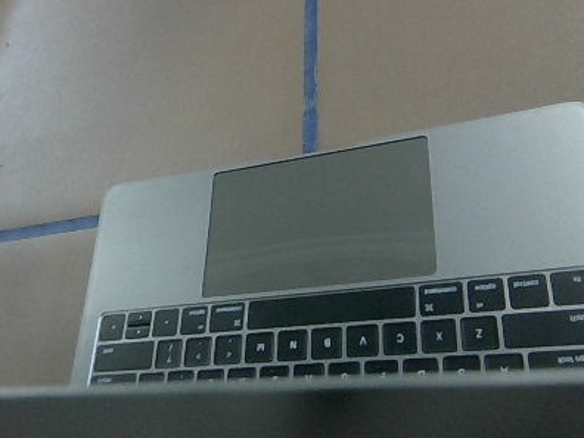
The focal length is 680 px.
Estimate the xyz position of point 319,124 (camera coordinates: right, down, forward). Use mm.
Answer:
(17, -60, 437)

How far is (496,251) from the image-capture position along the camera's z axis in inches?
13.73

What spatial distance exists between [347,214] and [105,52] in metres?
0.283

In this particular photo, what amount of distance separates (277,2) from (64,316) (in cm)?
27.2

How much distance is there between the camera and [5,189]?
52.4 cm

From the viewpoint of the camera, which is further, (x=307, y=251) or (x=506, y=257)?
(x=307, y=251)

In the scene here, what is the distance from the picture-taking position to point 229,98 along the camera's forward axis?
0.477m

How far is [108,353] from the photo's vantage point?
1.335 feet

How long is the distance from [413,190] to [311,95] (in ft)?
0.359

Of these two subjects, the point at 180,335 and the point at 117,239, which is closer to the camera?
the point at 180,335

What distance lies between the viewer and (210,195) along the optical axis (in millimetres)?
433

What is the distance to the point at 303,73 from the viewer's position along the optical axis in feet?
1.513

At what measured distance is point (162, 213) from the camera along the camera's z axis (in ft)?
1.447

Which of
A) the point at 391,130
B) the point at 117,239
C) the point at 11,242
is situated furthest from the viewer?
the point at 11,242

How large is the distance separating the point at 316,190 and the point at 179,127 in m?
0.132

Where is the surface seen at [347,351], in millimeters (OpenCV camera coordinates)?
(28, 68, 353)

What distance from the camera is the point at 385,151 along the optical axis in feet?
1.311

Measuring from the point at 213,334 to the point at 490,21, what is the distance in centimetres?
25.2

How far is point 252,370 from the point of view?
0.367 m

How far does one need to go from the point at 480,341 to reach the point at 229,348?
133 millimetres

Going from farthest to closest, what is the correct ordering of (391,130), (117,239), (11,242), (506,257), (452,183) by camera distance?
(11,242)
(117,239)
(391,130)
(452,183)
(506,257)

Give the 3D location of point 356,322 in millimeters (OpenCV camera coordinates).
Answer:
(33, 54, 360)

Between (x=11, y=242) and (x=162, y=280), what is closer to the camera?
(x=162, y=280)
